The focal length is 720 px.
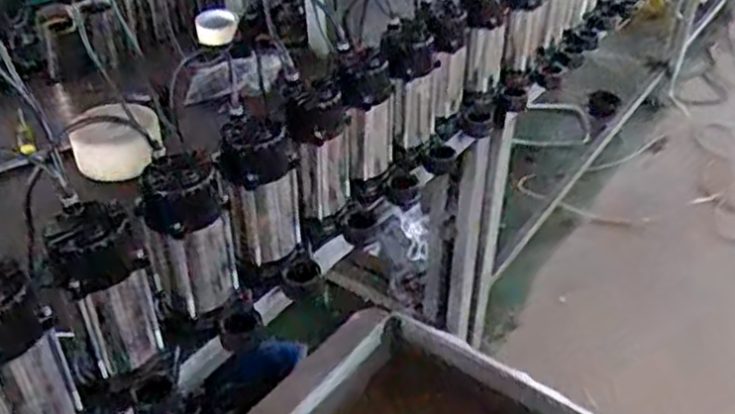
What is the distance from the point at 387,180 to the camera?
1173 millimetres

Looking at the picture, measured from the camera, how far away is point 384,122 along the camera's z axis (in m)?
1.16

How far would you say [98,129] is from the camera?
1194 mm

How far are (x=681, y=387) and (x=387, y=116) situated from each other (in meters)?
1.37

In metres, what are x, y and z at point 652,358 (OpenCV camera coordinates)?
(0.815, 0.432, 2.053)

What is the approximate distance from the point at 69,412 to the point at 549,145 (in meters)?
2.27

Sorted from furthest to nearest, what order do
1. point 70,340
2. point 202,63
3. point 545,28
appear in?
point 545,28 → point 202,63 → point 70,340

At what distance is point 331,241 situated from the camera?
1.10 metres

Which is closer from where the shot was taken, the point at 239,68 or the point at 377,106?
the point at 377,106

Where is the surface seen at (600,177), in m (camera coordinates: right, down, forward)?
(0.828, -0.104, 2.545)

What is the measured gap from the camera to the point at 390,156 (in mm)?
1214

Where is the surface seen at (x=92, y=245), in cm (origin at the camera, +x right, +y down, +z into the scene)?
(-29.3, 4.1, 76.4)

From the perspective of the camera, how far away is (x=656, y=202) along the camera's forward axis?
2.47m

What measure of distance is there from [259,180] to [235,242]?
0.280 feet

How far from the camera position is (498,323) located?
202.9 centimetres

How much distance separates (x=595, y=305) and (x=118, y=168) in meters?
1.49

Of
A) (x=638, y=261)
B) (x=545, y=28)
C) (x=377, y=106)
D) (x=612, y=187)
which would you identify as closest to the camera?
(x=377, y=106)

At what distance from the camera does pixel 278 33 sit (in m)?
1.57

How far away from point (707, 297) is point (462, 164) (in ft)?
3.74

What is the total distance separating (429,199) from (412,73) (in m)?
0.50

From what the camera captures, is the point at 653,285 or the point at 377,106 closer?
the point at 377,106

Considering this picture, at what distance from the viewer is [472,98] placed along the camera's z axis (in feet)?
4.70

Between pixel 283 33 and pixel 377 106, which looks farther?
pixel 283 33
